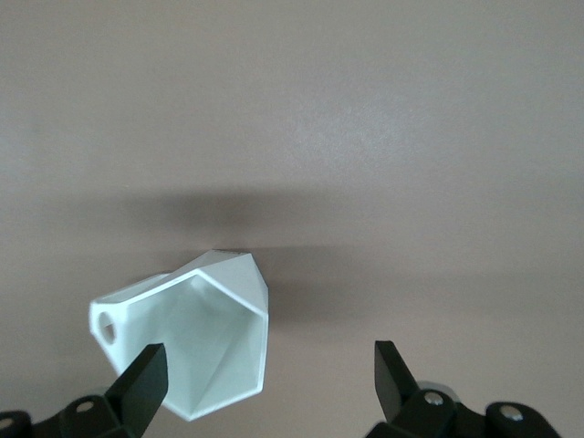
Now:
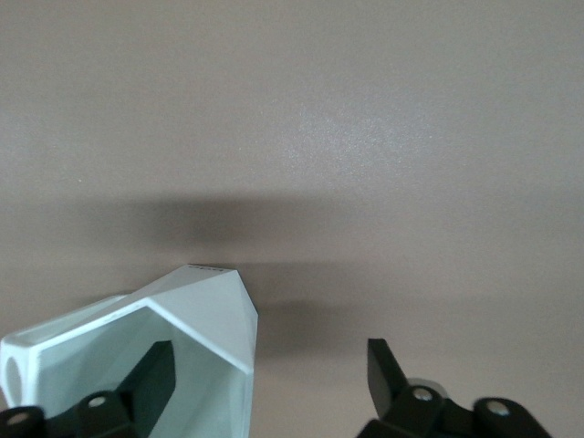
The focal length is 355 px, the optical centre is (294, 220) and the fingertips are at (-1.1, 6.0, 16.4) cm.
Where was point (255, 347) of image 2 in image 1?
[268, 308]
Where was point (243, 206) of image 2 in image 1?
[256, 200]
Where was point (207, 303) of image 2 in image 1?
[232, 275]
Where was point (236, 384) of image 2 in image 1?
[255, 333]
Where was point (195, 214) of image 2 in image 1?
[217, 208]
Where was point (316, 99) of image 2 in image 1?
[316, 109]
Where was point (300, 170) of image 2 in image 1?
[305, 167]
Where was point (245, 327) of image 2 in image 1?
[262, 292]
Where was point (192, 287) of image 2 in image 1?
[223, 264]
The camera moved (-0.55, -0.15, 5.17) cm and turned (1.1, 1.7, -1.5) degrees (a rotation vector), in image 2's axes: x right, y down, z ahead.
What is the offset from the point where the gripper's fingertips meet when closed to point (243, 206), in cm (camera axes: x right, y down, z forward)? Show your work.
Same point in image 1: (256, 200)
Lens distortion: small
Without the rotation = (256, 200) rotated by (-1.1, -1.7, 1.5) degrees = (246, 206)
Parallax in x = 246 − 243 = 3 px, too small to triangulate
Depth ≈ 21.2 cm
Right of the camera = (x − centre x) × depth / focal length = (243 − 294) × 21.2 / 355 = -3.0 cm
Down from the camera = (y − centre y) × depth / focal length = (206 − 220) × 21.2 / 355 = -0.8 cm
Offset = (right, down, depth) − fingertips = (-3.0, -0.8, 21.2) − (-1.1, 6.0, 16.4) = (-1.9, -6.8, 4.8) cm
Between the fingers? no
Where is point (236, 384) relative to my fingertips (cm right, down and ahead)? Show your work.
Same point in image 1: (255, 333)
Lens distortion: small
Without the rotation = (255, 333) rotated by (-1.1, -1.7, 1.5) degrees = (241, 340)
Parallax in y = 340 − 384 = -44 px
Pixels from centre = 340 − 220 = 120 px
Depth = (focal length × move down − pixels from centre × move ahead) / parallax = (355 × (-0.15) − 120 × 5.17) / (-44) = (-53.25 − 620.4) / (-44) = -673.65 / (-44) = 15.3 cm
Right of the camera = (x − centre x) × depth / focal length = (236 − 294) × 15.3 / 355 = -2.5 cm
Down from the camera = (y − centre y) × depth / focal length = (384 − 220) × 15.3 / 355 = 7.1 cm
Offset = (right, down, depth) − fingertips = (-2.5, 7.1, 15.3) − (-1.1, 6.0, 16.4) = (-1.4, 1.1, -1.1) cm
Between the fingers? maybe
